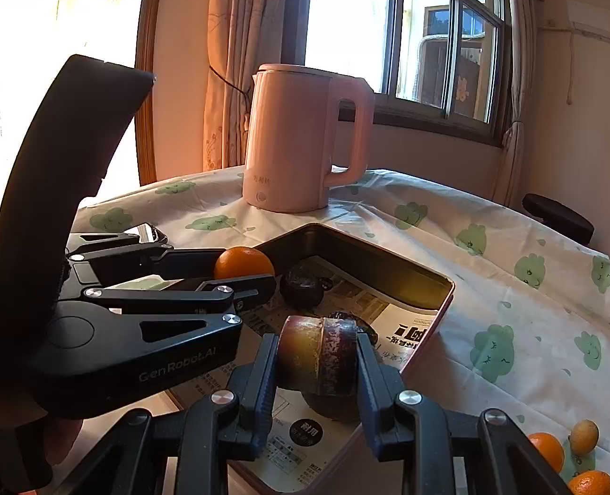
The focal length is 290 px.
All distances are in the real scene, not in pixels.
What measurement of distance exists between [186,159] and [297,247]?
0.878 meters

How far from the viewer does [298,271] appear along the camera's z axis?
0.799ft

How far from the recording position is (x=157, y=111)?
2.783 ft

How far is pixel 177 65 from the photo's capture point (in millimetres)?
789

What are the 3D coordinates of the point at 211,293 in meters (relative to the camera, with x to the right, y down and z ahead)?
(-0.042, 0.020, 0.125)

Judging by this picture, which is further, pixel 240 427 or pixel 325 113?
pixel 325 113

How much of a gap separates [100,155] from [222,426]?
0.077m

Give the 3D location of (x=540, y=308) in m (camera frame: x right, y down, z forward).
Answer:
(0.267, 0.064, 0.244)

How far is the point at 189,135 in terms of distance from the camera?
3.064 feet

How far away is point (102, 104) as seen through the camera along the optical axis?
5.0 centimetres

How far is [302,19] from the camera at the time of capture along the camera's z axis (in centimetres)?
89.9

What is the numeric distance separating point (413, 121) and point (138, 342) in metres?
1.586

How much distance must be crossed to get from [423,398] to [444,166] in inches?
71.69

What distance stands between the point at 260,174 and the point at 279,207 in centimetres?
5.5

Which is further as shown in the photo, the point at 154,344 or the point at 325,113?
the point at 325,113

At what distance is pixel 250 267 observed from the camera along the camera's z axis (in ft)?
0.562

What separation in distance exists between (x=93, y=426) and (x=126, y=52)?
43.80 inches

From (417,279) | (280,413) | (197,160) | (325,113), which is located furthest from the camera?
(197,160)

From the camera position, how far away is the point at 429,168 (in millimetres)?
1551

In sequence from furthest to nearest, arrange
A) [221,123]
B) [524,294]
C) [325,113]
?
[221,123] > [325,113] > [524,294]

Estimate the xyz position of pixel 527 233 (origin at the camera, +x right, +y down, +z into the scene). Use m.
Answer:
(0.298, -0.025, 0.307)

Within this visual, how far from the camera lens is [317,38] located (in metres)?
1.037

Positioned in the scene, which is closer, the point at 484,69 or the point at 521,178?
the point at 484,69
